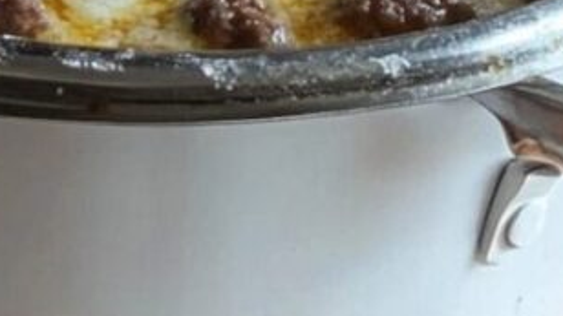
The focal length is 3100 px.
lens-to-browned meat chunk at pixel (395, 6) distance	58 cm.
